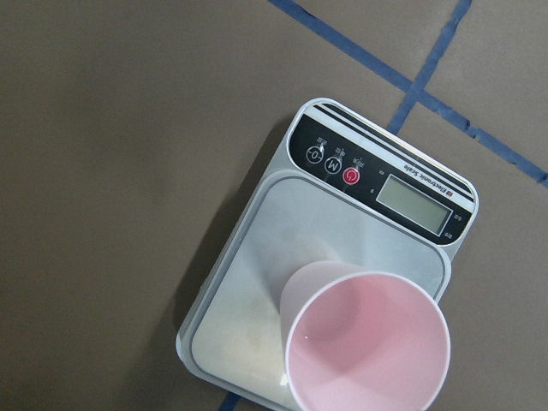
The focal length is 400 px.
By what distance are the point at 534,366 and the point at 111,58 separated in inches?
15.52

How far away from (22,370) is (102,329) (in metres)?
0.060

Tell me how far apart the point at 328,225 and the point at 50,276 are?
19.0 centimetres

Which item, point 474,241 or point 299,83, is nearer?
point 299,83

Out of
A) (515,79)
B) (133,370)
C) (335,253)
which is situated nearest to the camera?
(335,253)

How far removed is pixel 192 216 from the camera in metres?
0.278

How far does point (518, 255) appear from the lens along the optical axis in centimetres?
31.0

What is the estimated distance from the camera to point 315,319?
10.34 inches

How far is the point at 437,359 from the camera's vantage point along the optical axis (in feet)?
0.642

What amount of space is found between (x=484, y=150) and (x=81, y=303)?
312 millimetres

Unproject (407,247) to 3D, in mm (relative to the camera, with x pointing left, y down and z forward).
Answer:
(-88, 26, 265)

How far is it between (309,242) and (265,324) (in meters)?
0.059

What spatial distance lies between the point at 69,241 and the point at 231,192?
0.114 meters

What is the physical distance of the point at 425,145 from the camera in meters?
0.295

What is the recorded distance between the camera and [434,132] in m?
0.295

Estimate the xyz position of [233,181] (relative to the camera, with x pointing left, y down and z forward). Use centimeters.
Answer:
(2.9, -1.8, 28.0)

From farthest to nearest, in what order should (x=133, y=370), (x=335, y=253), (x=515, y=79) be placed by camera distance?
(x=515, y=79), (x=133, y=370), (x=335, y=253)

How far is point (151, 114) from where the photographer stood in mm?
271

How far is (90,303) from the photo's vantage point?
27.4 centimetres

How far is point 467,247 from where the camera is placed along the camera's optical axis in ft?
0.999

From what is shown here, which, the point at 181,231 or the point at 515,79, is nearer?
the point at 181,231

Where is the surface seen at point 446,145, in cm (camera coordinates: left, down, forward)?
(-12.8, -4.7, 29.7)

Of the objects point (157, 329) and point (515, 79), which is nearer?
point (157, 329)
